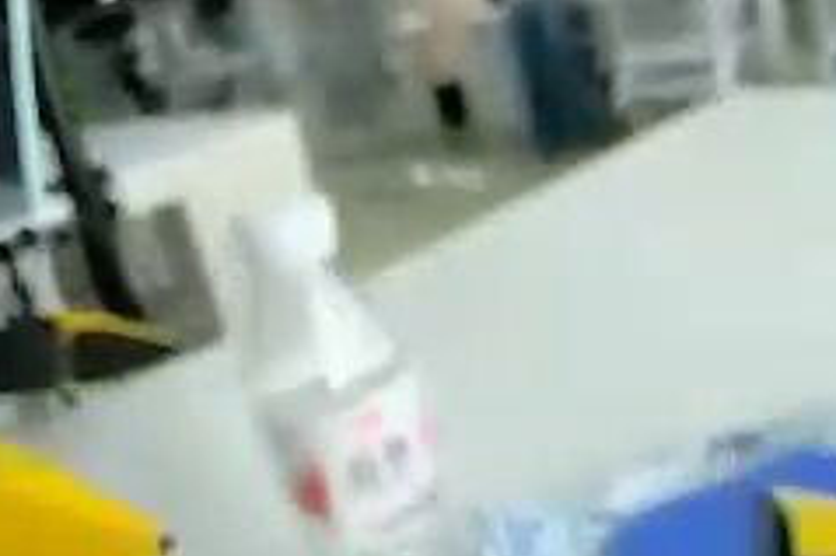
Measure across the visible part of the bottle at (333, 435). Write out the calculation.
Physical size ≈ 5.3 cm
Edge pixels: (277, 458), (420, 402)
Size in pixels = √((420 − 277)² + (458 − 402)²) = 154 px
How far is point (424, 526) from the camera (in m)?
0.25
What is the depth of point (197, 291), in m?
2.07
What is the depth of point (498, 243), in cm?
66.2
